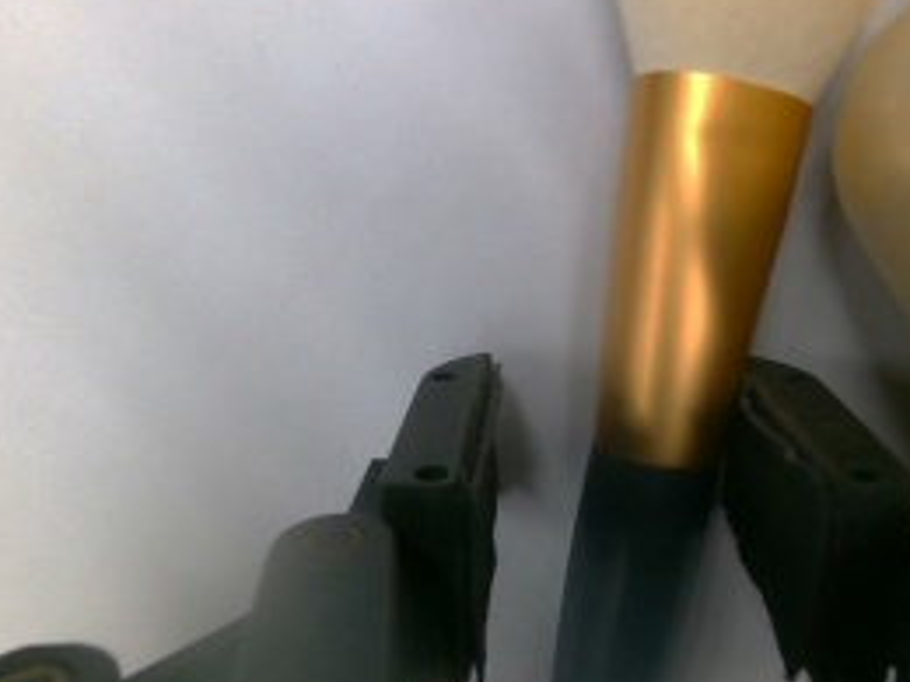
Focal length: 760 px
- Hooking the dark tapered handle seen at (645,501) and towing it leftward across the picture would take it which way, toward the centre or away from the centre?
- toward the centre
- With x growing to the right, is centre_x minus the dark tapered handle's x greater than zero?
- no
